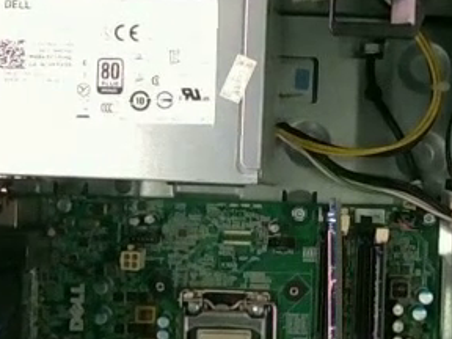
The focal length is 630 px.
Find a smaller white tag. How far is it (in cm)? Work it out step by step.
Position in the image: (234, 85)
Edges: (229, 99), (247, 59)
Span in pixels = sqrt((247 - 229)^2 + (99 - 59)^2) = 44 px
Physical span: about 1.5 cm
Depth = focal length * physical span / span in pixels = 630 * 1.5 / 44 = 21.5 cm
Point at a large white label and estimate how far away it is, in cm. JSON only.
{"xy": [88, 57], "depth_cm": 20.7}
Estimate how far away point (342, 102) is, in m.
0.358
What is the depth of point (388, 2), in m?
0.214
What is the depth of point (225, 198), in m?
0.350
